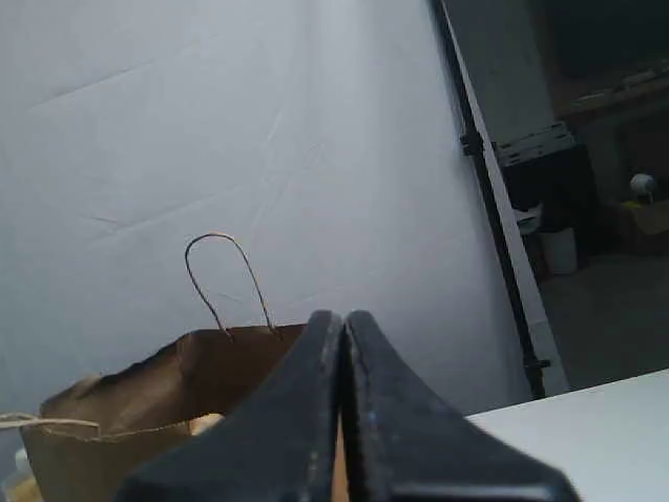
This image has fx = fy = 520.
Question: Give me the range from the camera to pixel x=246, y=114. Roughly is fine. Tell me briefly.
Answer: About 939 millimetres.

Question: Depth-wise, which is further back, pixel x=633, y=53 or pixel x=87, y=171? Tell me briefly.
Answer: It would be pixel x=633, y=53.

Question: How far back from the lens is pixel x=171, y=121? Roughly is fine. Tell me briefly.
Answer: About 943 millimetres from the camera.

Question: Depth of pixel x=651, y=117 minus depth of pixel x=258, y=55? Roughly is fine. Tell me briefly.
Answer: 2604 millimetres behind.

